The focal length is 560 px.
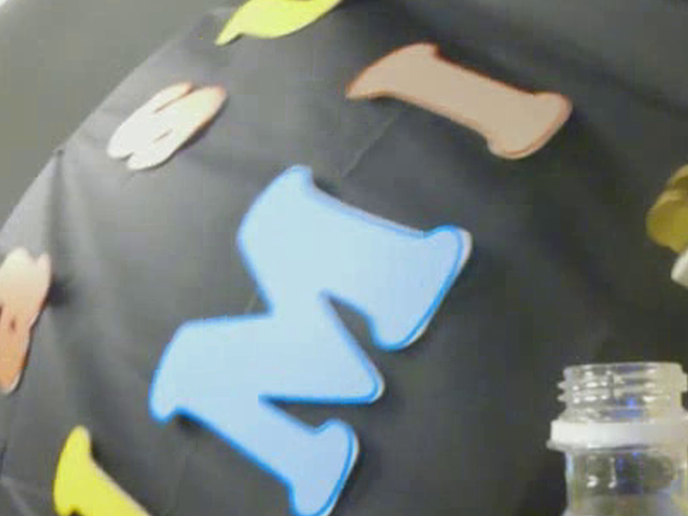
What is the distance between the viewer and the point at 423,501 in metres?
0.506

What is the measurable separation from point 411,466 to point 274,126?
58.0 centimetres

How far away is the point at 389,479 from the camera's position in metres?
0.528

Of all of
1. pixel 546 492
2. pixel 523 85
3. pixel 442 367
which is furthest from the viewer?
pixel 523 85

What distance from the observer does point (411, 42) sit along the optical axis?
2.757 ft

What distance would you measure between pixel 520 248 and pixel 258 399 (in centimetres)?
35.3

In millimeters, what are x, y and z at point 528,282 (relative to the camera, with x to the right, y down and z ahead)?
(199, 30, 571)

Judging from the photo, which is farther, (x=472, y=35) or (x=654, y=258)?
(x=472, y=35)

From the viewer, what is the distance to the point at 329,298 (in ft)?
2.107

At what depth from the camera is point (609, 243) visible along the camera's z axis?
56.8 centimetres

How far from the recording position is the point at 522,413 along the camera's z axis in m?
0.513

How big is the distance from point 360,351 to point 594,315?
259mm

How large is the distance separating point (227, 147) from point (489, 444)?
62.1cm

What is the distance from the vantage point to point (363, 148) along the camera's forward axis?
741mm

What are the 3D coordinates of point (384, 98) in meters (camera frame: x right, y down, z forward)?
(0.036, -0.260, 0.784)

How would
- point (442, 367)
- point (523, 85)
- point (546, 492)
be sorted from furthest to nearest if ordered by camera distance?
1. point (523, 85)
2. point (442, 367)
3. point (546, 492)

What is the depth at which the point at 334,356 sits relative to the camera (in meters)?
0.606

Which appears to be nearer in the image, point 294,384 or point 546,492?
point 546,492

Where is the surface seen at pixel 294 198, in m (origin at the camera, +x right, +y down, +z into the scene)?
(-0.070, -0.089, 0.734)

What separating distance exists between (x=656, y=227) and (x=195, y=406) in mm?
574

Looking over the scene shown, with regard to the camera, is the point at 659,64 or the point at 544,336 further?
the point at 659,64

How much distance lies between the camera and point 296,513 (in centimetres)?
54.7

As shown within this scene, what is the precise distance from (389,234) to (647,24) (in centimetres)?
48.7
